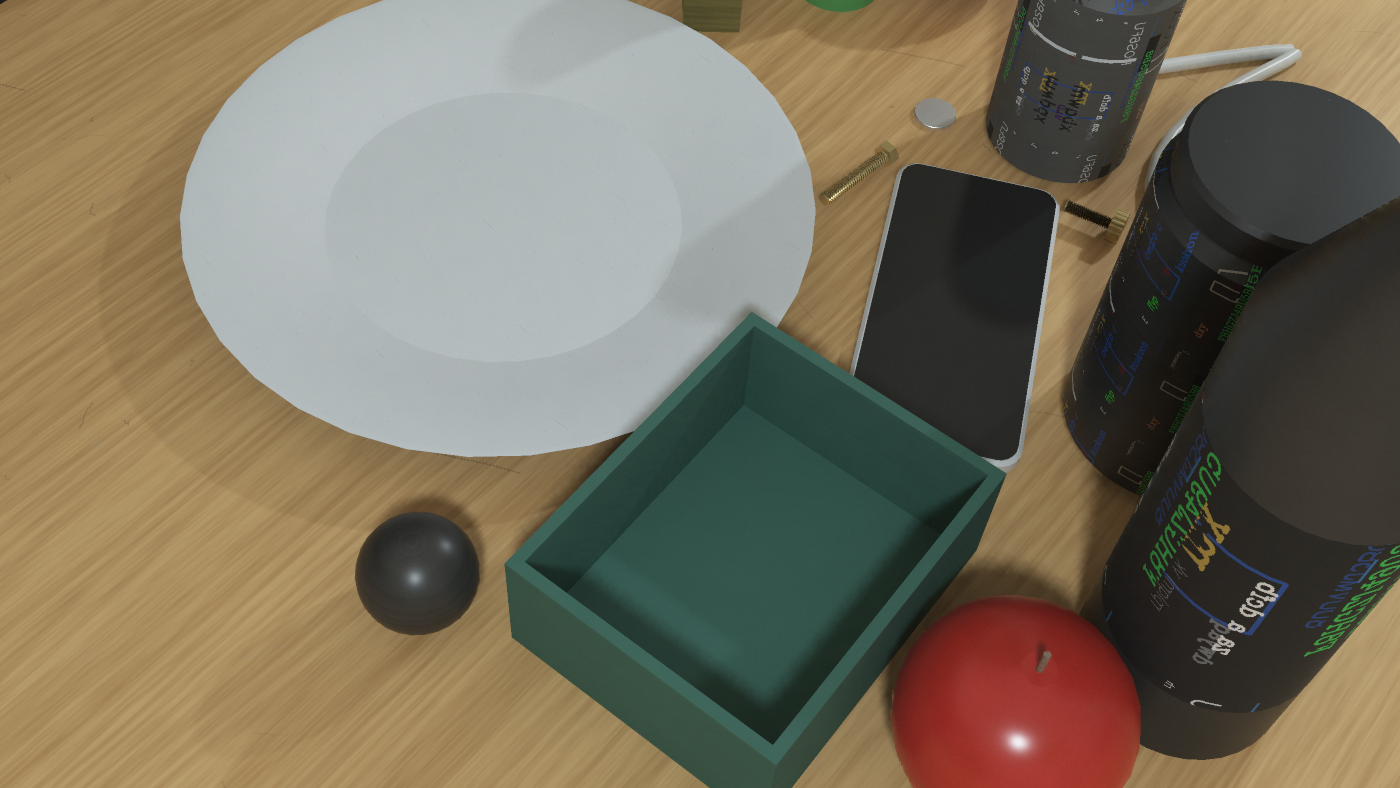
I need to know which is nearer the camera, the bolt @ 1095,218 or the jar @ 1212,254.
Answer:
Going with the jar.
how far away is point 266,757 from the camera in this shot
Answer:
Around 533 millimeters.
What depth does the camera see the phone @ 960,305 at?
Answer:
Around 650 millimeters.
